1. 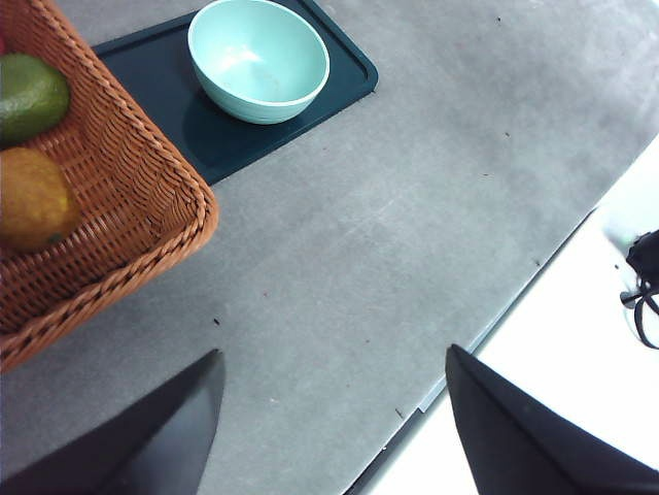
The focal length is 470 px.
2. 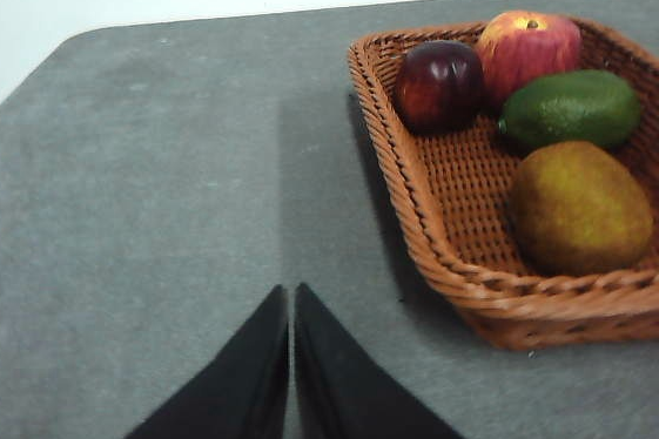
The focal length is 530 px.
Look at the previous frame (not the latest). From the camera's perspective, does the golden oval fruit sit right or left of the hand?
Left.
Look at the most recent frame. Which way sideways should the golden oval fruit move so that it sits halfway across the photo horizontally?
Left.
